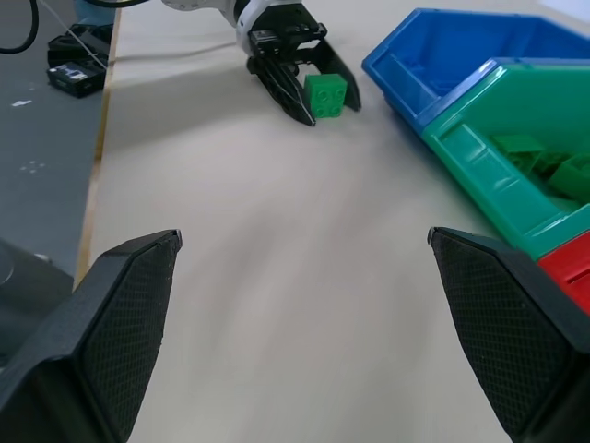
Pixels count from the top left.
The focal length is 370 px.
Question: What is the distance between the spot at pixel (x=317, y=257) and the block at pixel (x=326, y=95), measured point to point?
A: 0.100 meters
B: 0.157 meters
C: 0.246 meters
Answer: B

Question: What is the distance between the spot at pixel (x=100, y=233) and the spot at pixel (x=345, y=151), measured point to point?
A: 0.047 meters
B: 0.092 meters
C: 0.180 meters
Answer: C

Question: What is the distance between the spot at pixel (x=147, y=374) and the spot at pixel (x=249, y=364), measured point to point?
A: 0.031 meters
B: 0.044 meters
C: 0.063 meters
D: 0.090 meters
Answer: D

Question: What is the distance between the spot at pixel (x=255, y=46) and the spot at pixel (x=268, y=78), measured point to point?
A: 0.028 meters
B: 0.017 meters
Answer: A

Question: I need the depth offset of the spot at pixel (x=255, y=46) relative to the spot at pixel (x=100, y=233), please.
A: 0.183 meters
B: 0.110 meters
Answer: B

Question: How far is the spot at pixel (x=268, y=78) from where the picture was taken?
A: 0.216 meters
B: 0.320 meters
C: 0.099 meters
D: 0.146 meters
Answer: B

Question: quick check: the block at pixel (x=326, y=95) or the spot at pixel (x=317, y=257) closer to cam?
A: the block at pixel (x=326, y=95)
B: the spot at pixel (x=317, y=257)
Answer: B

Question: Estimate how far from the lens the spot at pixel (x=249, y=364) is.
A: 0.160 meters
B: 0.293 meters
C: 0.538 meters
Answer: A

